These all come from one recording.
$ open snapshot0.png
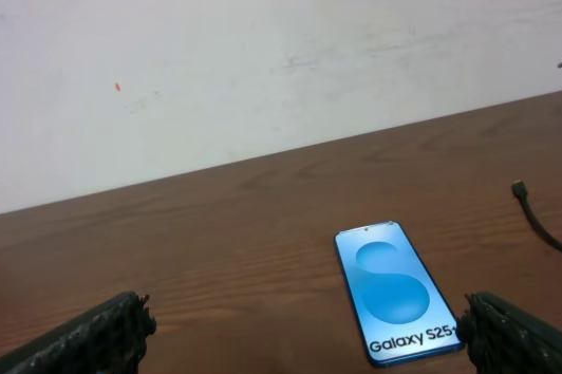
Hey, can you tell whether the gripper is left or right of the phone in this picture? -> Left
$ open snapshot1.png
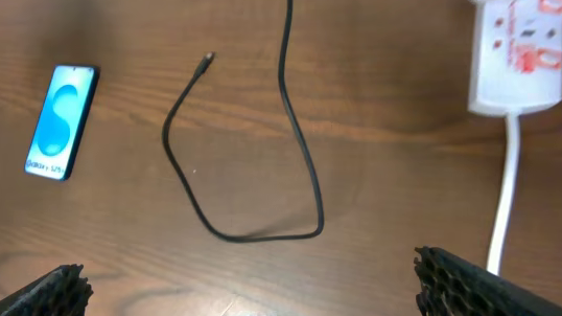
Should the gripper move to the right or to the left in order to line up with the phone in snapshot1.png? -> Left
